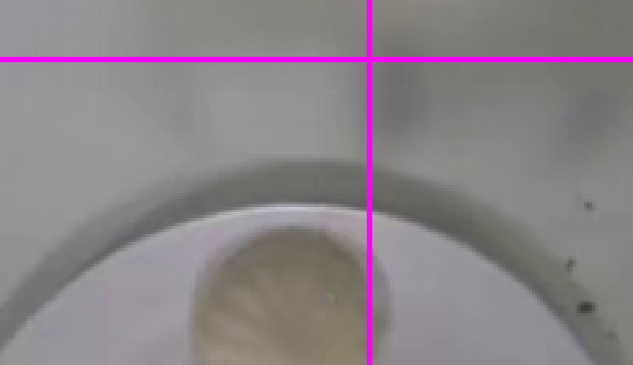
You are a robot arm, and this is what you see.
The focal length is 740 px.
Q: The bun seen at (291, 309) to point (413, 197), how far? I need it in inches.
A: 3.1
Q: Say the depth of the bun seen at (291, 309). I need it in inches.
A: 13.0
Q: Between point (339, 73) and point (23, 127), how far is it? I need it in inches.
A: 5.8
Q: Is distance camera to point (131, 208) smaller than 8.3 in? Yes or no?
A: No.
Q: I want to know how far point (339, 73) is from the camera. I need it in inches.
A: 13.8
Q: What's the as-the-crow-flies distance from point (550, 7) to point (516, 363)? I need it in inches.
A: 6.8
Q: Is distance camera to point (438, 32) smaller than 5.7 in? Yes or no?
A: No.
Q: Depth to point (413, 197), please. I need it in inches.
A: 13.6
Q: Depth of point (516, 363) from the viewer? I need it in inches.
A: 13.1
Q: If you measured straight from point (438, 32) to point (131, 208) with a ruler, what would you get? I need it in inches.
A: 6.6
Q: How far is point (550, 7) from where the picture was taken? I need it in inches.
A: 14.3
